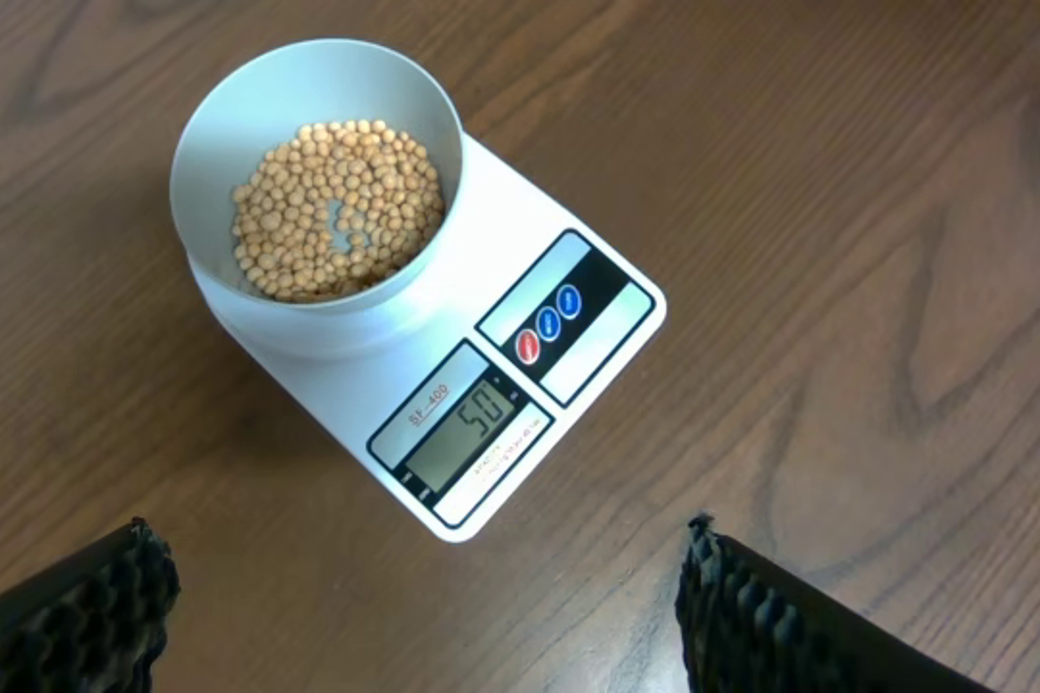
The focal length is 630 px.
### Tell me how wide the scale is. Roughly is fine.
around 15 cm

### Find the distance between the scale and the camera. Roughly is fine.
around 30 cm

### The scale located at (x=513, y=212) from the bowl located at (x=203, y=145), distance? Roughly is fine.
around 14 cm

### I'm curious how long the scale is. Roughly is fine.
around 21 cm

